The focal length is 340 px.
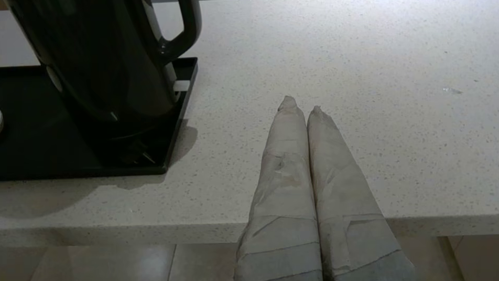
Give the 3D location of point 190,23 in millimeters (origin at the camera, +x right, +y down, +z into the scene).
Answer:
(-60, -122, 358)

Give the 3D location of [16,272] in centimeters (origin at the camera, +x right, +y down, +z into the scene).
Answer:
(-78.5, 44.7, 119.5)

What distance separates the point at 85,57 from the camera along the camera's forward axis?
0.352m

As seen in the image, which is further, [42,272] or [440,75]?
[42,272]

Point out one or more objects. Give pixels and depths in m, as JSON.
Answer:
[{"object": "kettle", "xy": [91, 37], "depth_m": 0.340}, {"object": "tray", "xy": [19, 147], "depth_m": 0.450}]

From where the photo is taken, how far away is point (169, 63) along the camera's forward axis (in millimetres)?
413

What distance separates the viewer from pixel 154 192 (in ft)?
1.206

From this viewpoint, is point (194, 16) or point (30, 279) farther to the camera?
point (30, 279)

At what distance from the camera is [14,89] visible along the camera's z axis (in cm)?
55.5

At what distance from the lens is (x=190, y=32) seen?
14.45 inches

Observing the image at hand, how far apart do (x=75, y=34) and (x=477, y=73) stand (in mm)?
501

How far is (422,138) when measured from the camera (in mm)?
373

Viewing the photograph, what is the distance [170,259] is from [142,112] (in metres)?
0.954

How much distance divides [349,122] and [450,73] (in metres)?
0.186

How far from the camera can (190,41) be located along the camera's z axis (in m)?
0.378

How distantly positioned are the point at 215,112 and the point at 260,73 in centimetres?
10.2

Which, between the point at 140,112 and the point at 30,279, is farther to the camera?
the point at 30,279

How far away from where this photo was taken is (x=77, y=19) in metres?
0.328
